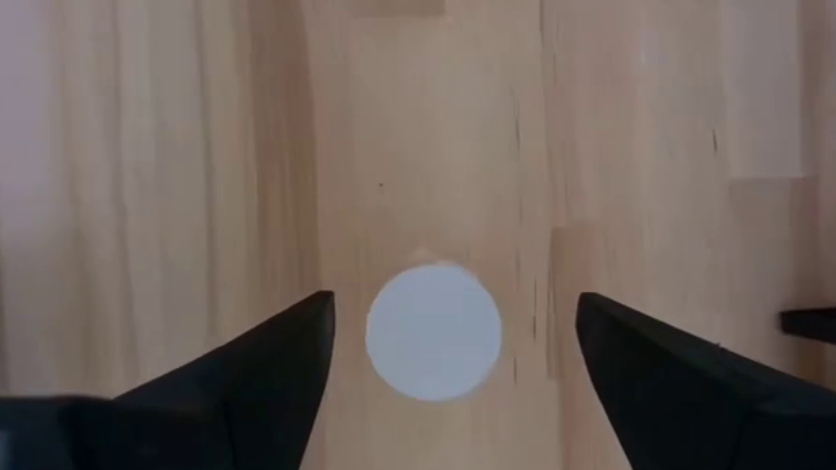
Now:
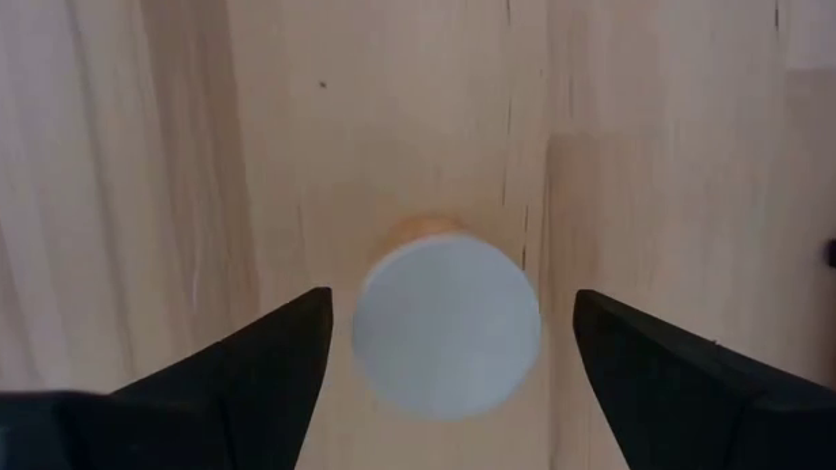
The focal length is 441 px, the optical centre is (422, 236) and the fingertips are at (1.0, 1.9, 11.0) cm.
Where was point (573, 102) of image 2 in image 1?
[569, 201]
